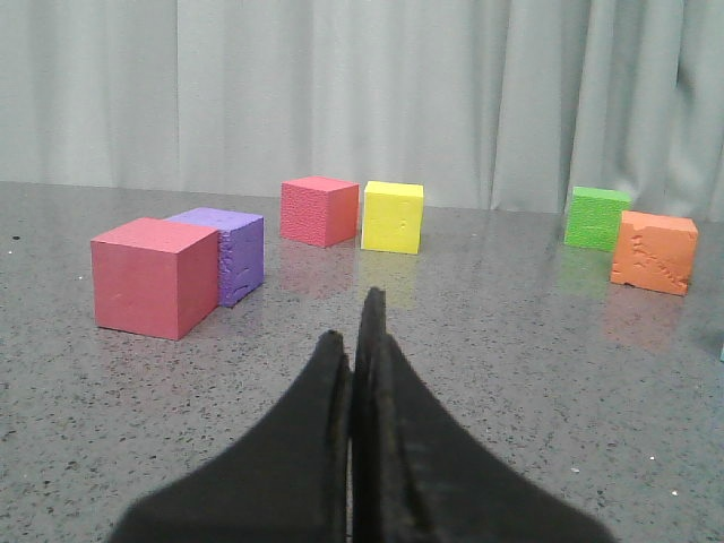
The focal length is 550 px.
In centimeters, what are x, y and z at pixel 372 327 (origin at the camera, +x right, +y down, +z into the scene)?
(0.2, 1.7, 11.6)

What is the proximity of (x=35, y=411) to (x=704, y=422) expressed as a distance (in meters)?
0.358

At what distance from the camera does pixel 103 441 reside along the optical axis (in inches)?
10.39

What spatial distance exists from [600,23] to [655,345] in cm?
50.1

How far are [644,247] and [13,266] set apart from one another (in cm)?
55.3

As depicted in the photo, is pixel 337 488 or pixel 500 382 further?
pixel 500 382

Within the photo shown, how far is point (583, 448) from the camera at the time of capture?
28.3 centimetres

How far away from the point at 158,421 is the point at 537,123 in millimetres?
650

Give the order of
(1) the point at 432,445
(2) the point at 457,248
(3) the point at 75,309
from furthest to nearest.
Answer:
(2) the point at 457,248 > (3) the point at 75,309 > (1) the point at 432,445

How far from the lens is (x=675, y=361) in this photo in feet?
1.259

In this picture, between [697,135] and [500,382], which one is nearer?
[500,382]

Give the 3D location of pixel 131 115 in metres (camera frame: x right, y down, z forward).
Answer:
(-0.313, -0.177, 0.756)

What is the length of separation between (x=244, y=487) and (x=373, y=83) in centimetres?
74.1

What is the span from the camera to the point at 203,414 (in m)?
0.288

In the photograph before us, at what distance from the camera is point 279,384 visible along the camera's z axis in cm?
32.0

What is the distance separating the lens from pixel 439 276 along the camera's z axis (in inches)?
20.29

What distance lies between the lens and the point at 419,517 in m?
0.057

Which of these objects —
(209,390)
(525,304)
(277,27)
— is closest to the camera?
(209,390)

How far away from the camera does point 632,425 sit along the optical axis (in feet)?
1.003

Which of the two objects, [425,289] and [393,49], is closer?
[425,289]

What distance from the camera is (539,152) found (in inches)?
30.79

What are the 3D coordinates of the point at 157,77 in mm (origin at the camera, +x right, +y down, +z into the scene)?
(-273, -225, 744)

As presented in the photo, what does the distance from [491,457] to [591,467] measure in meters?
0.236
